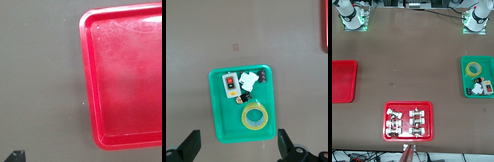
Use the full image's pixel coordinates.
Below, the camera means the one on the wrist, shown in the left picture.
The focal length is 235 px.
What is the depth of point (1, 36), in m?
0.555
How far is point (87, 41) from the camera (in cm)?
52.5
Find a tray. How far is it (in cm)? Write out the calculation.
Pixel: (141, 74)
Edge pixels: (137, 4), (151, 147)
Size in pixels = √((151 − 137)² + (147 − 4)²) = 144 px
Physical size ≈ 33.0 cm
Distance = focal length × physical size / size in pixels = 235 × 33.0 / 144 = 53.9 cm
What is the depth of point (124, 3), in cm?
53.7
